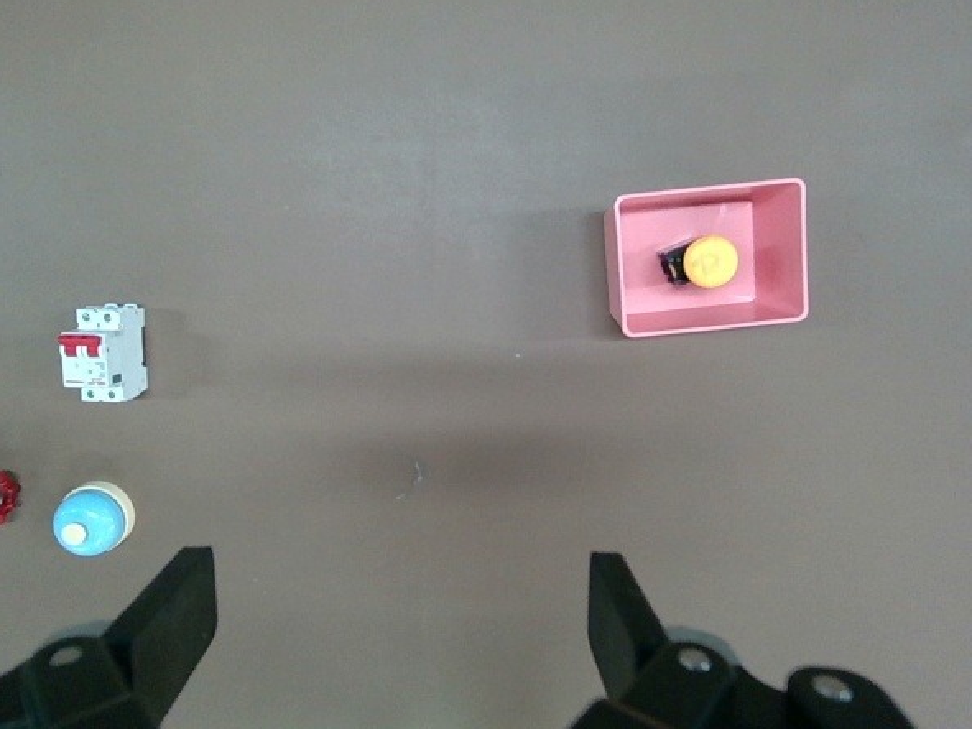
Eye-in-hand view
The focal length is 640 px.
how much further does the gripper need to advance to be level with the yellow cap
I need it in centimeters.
Approx. 31.5 centimetres.
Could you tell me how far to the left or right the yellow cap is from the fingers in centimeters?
Roughly 20.7 centimetres right for the yellow cap.
